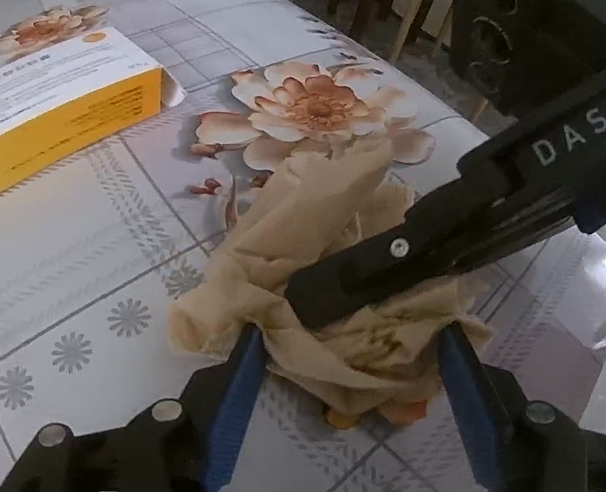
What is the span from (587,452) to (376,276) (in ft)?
0.234

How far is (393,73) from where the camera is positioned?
0.267 meters

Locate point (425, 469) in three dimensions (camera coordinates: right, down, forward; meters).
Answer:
(0.037, 0.072, 0.111)

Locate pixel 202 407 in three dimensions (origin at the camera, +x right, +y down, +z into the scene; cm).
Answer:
(-2.3, 3.5, 8.2)

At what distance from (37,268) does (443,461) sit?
0.526ft

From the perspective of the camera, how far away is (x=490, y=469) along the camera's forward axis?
0.207 feet

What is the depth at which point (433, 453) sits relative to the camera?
115 millimetres

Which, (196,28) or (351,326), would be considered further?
(196,28)

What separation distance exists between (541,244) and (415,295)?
4.74 inches

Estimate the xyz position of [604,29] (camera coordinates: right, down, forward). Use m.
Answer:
(0.091, -0.068, 0.085)

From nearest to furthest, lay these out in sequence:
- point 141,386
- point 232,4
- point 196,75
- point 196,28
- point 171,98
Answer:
point 141,386
point 171,98
point 196,75
point 196,28
point 232,4

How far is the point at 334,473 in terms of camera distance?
10.7 cm

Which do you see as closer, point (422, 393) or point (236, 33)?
point (422, 393)

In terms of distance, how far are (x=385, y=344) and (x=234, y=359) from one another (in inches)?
1.69

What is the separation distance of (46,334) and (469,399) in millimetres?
131

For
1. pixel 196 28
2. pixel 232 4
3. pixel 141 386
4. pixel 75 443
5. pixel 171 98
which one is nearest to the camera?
pixel 75 443

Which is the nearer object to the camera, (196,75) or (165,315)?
(165,315)

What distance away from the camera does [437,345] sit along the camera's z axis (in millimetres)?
110

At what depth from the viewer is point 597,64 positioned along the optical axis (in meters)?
0.096

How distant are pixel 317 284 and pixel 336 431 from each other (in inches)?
1.85

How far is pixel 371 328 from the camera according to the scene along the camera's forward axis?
11.3 cm

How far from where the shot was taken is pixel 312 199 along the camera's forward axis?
0.118m

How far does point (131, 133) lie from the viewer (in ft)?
0.599
